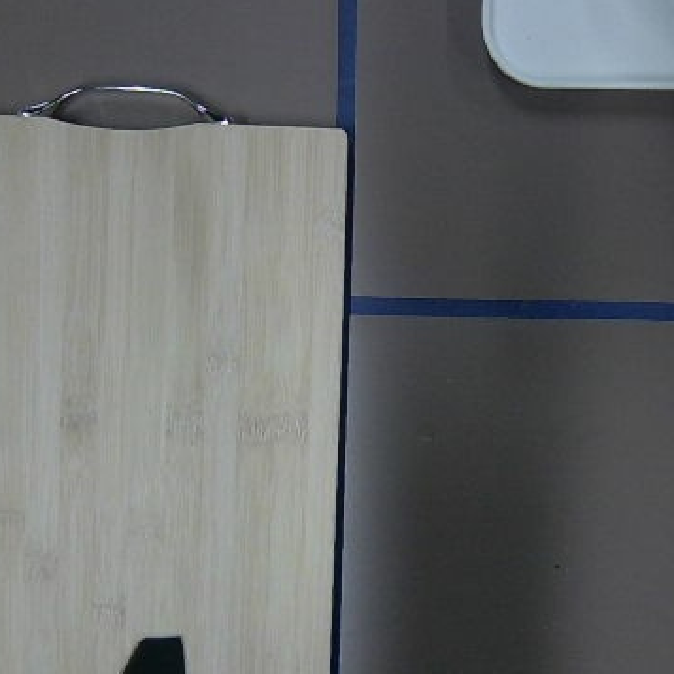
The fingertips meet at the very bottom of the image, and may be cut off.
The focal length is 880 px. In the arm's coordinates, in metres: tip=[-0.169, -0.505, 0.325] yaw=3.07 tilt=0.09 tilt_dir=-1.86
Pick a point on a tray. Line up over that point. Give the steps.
Tray: at (580, 2)
Spot straight below the gripper: (393, 432)
Offset right in the image ~ 0.106 m
Offset up in the image ~ 0.231 m
Image right, in the arm's axes = (cos(yaw), sin(yaw)) = (cos(3.07), sin(3.07)) = (-0.997, 0.072)
Image up, in the arm's axes = (-sin(yaw), cos(yaw)) = (-0.072, -0.997)
Move = offset right * image right + offset up * image up = 0.106 * (-0.997, 0.072) + 0.231 * (-0.072, -0.997) = (-0.122, -0.223) m
Target = tip + move = (-0.169, -0.505) + (-0.122, -0.223) = (-0.291, -0.728) m
Length of the move = sqrt((-0.122)**2 + (-0.223)**2) = 0.254 m
Lined up before moving (within 0.02 m)? 0.254 >= 0.02, so no
